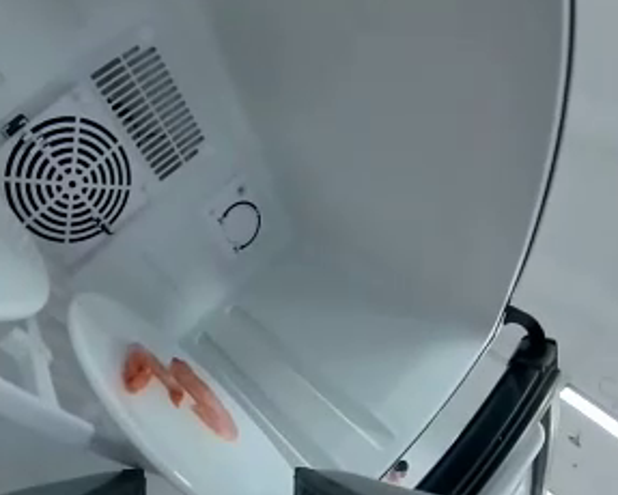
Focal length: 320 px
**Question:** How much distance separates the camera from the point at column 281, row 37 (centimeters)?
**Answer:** 18.1 centimeters

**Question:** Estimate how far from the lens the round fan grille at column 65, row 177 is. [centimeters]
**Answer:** 16.3 centimeters

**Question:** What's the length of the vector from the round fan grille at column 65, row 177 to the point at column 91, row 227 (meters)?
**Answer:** 0.039 meters

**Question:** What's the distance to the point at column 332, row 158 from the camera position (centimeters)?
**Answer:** 22.8 centimeters

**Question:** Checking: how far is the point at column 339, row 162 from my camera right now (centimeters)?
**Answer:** 22.7 centimeters

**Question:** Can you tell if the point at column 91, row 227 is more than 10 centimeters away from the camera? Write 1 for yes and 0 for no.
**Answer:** 1

